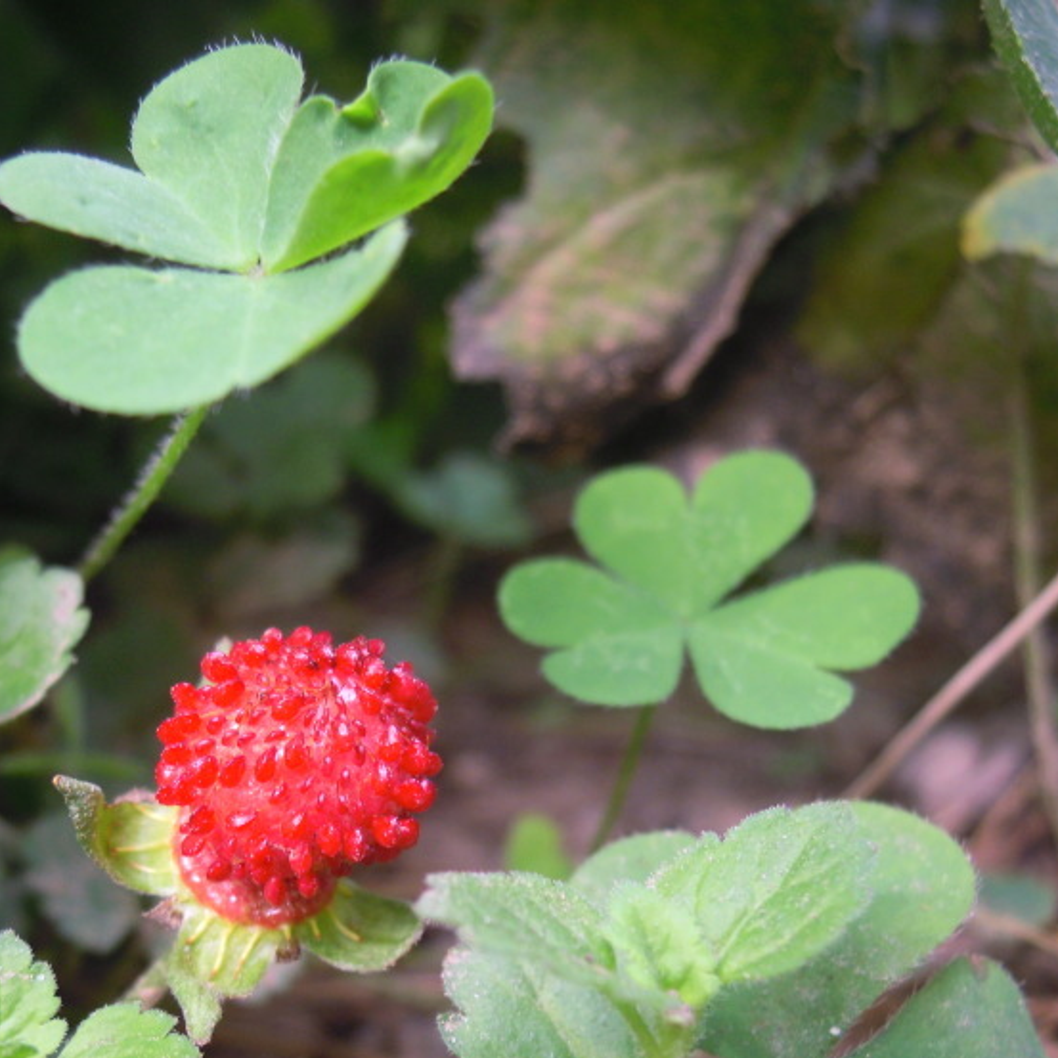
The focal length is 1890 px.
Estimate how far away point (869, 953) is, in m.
0.076
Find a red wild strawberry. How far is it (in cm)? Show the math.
Location: (293, 771)
Edges: (199, 898), (379, 643)
Size in the image = sqrt((379 - 199)^2 + (898 - 643)^2) = 312 px
Physical size ≈ 1.3 cm
Depth = focal length * physical size / size in the image = 1890 * 1.3 / 312 = 7.9 cm
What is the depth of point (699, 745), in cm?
13.5
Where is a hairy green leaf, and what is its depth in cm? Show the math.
Location: (691, 595)
Edges: (509, 576), (913, 620)
Size in the image = sqrt((913 - 509)^2 + (620 - 576)^2) = 406 px
Physical size ≈ 2.1 cm
Depth = focal length * physical size / size in the image = 1890 * 2.1 / 406 = 9.8 cm
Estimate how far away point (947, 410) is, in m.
0.117
